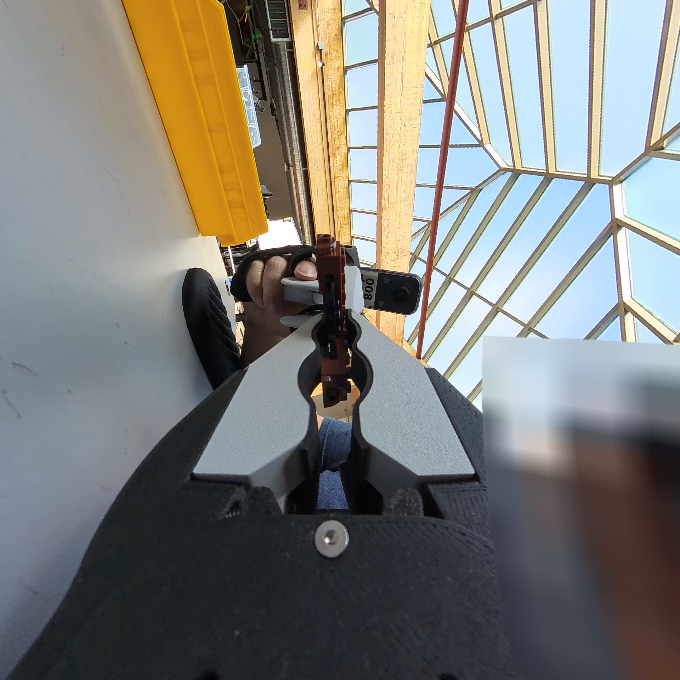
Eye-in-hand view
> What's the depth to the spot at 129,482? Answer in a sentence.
The depth of the spot at 129,482 is 6.3 cm.
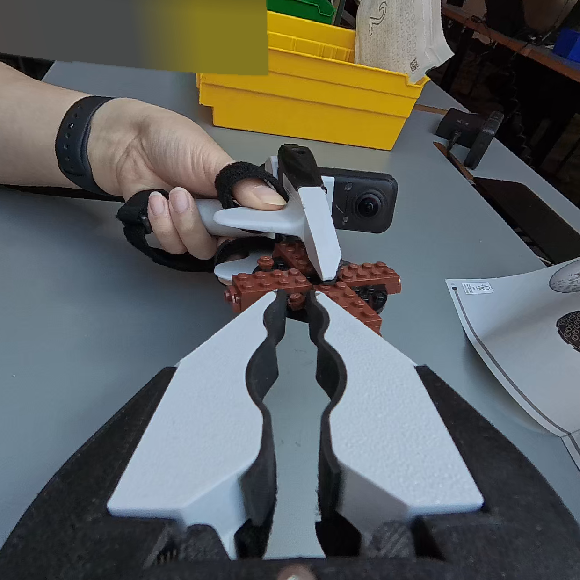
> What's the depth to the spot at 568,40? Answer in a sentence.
The depth of the spot at 568,40 is 200.8 cm.
